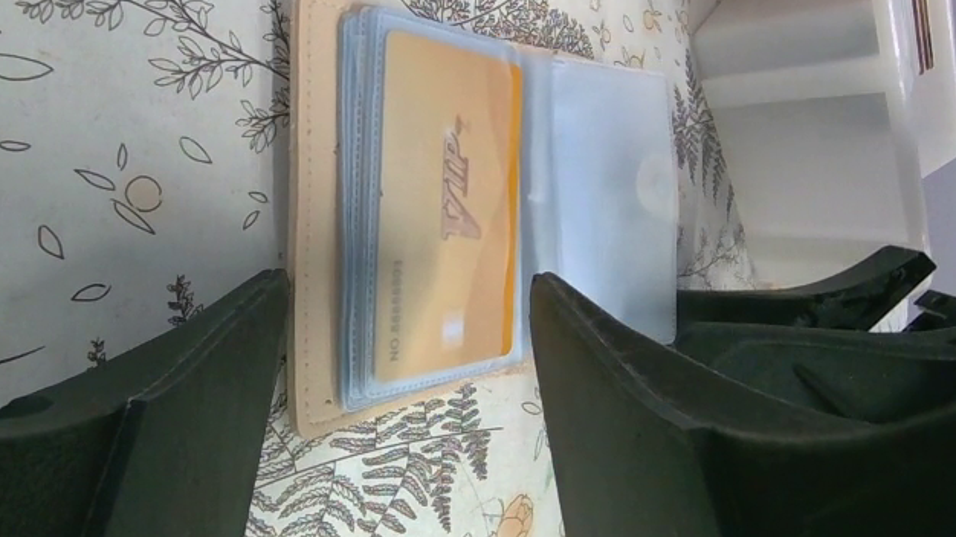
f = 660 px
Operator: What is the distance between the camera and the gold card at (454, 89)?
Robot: 17.4 cm.
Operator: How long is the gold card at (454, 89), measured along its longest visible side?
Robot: close to 8.5 cm
